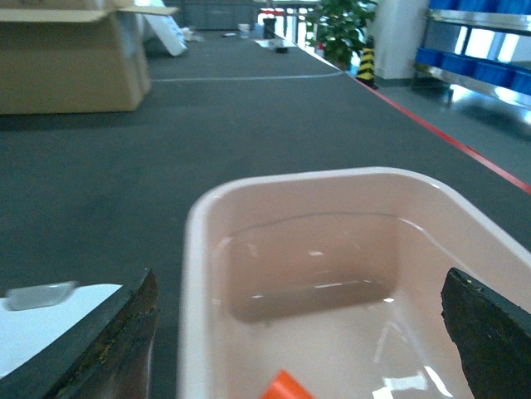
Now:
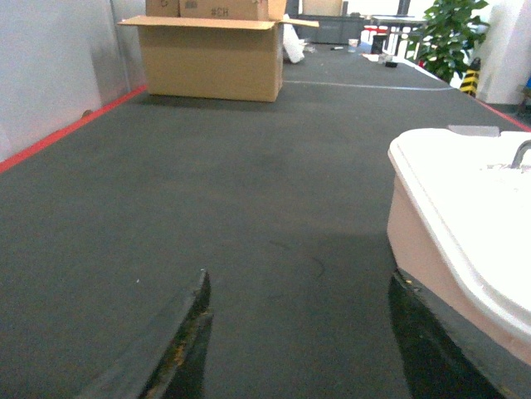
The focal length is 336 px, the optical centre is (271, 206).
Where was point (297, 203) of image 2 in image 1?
[117, 277]
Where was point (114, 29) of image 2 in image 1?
out of view
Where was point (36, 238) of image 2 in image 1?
out of view
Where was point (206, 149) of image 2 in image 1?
[9, 198]
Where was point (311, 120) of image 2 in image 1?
[174, 131]
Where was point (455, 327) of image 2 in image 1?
on the gripper
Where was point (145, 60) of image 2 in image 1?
out of view
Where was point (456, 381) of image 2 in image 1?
on the gripper
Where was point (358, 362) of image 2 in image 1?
out of view
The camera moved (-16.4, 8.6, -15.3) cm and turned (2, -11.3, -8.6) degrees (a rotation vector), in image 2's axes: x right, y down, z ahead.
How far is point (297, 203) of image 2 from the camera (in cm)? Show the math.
Same point in image 1: (117, 277)
Lens distortion: small
With the camera's turn undone = (117, 277) rotated by (-2, 11.3, 8.6) degrees = (182, 266)
Shift in x = 182 − 297 = -115 px
Pixels from centre = 182 − 271 = -89 px
Depth = (focal length × move right − pixels from centre × move ahead) / shift = (336 × (-16.4) − (-89) × (-15.3)) / (-115) = (-5510.4 − 1361.7) / (-115) = -6872.1 / (-115) = 59.8 cm
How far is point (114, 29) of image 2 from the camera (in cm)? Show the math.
Same point in image 1: out of view, so can't triangulate
Depth by eye ≈ 112.7 cm
